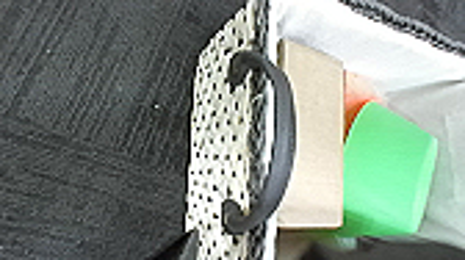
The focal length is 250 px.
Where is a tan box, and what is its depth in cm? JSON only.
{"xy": [311, 208], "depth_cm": 22.7}
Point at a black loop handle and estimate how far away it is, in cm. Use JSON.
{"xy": [239, 222], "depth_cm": 18.6}
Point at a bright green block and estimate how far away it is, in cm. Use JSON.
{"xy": [388, 147], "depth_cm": 30.6}
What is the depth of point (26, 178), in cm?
26.4
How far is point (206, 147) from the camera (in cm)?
29.0
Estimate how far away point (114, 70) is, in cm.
31.1
